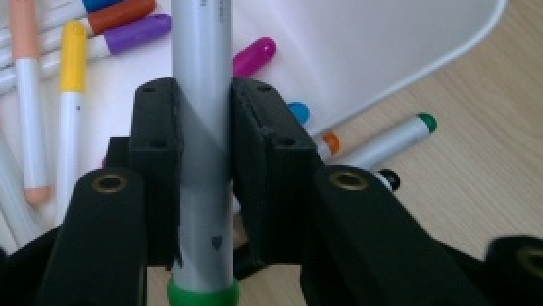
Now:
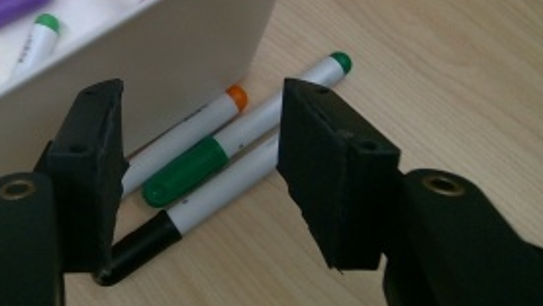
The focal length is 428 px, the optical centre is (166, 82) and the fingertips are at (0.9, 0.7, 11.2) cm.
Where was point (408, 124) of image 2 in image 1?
[482, 186]
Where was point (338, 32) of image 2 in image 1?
[424, 93]
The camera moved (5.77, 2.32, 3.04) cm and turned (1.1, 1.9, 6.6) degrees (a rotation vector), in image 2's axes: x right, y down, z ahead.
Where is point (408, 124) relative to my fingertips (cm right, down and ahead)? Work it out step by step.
Match in image 1: (482, 186)
Lens distortion: small
With the camera's turn undone = (482, 186) rotated by (-1.1, -1.9, -6.6) degrees = (472, 157)
Disparity in x = 472 - 408 = 64 px
Pixels from centre = 472 - 166 = 306 px
Depth = (focal length * move right - pixels from centre * move ahead) / disparity = (428 * 5.77 - 306 * 3.04) / 64 = (2469.56 - 930.24) / 64 = 1539.32 / 64 = 24.1 cm
Right of the camera ~ 13.8 cm
Down from the camera ~ 2.4 cm
Offset = (right, down, depth) - fingertips = (13.8, 2.4, 24.1) - (0.9, 0.7, 11.2) = (12.9, 1.7, 12.9) cm
Is that point where the fingertips would close? no
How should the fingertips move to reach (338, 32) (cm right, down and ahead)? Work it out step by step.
Match in image 1: (424, 93)
Lens distortion: small
With the camera's turn undone = (424, 93) rotated by (-1.1, -1.9, -6.6) degrees = (405, 73)
Disparity in x = 405 - 338 = 67 px
Pixels from centre = 405 - 166 = 239 px
Depth = (focal length * move right - pixels from centre * move ahead) / disparity = (428 * 5.77 - 239 * 3.04) / 67 = (2469.56 - 726.56) / 67 = 1743 / 67 = 26.0 cm
Right of the camera = (x - centre x) * depth / focal length = (338 - 166) * 26.0 / 428 = 10.4 cm
Down from the camera = (y - centre y) * depth / focal length = (32 - 82) * 26.0 / 428 = -3.0 cm
Offset = (right, down, depth) - fingertips = (10.4, -3.0, 26.0) - (0.9, 0.7, 11.2) = (9.5, -3.7, 14.8) cm
Is that point where the fingertips would close? no
